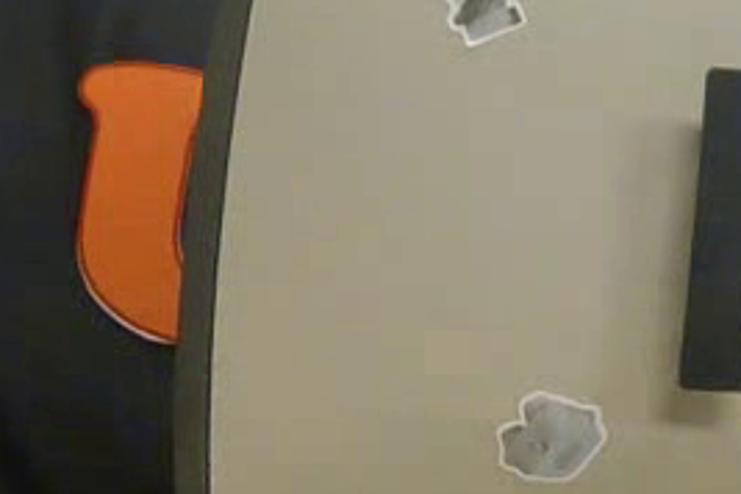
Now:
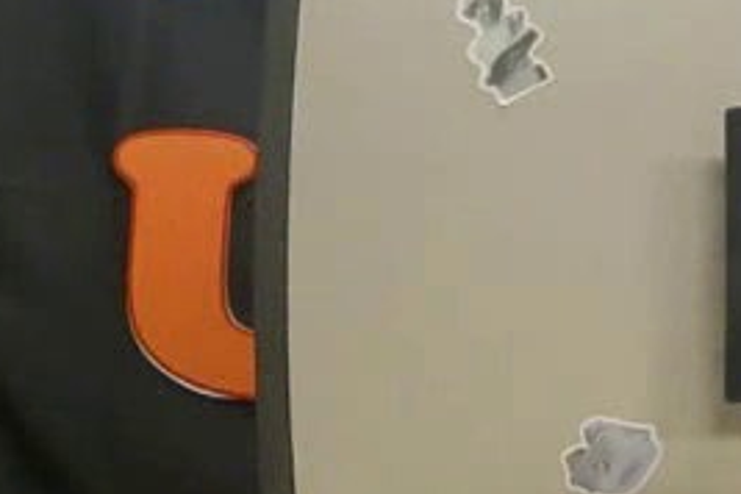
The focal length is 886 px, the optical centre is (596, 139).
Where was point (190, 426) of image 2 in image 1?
[117, 366]
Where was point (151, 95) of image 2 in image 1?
[123, 26]
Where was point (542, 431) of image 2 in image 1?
[479, 403]
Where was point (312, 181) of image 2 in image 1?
[256, 117]
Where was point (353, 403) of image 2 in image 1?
[278, 355]
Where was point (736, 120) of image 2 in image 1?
[718, 82]
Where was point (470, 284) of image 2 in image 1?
[414, 236]
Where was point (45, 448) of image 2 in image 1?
out of view
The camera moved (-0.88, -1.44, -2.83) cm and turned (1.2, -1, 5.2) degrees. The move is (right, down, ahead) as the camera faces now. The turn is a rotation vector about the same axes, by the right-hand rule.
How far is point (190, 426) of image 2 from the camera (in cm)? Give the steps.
In image 1: (117, 366)
Lens distortion: too large to triangulate
Estimated depth ≈ 78.5 cm
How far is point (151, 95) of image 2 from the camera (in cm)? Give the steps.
In image 1: (123, 26)
Lens distortion: too large to triangulate
Estimated depth ≈ 83.5 cm
